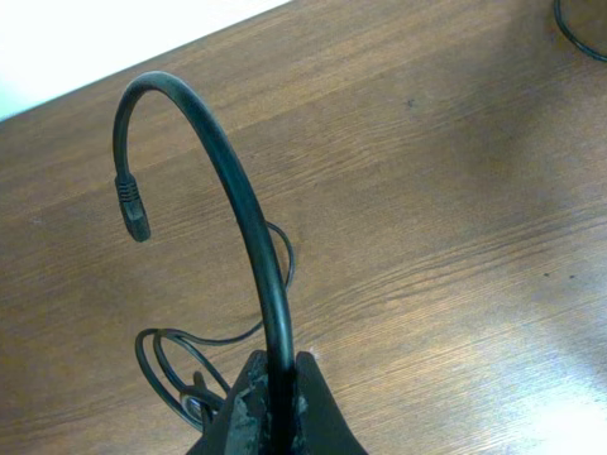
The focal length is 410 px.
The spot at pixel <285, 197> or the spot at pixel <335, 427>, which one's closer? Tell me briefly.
Pretty sure it's the spot at pixel <335, 427>.
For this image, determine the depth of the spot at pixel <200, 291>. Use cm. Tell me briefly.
It's about 48.9 centimetres away.
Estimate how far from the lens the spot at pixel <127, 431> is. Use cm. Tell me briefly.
46.5 centimetres.
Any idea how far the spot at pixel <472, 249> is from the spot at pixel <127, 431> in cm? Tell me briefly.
I get 45.0 centimetres.
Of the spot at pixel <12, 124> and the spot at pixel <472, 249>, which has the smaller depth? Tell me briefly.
Closer: the spot at pixel <472, 249>
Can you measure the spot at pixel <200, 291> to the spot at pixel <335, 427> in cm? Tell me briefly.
Around 44.9 centimetres, point to point.
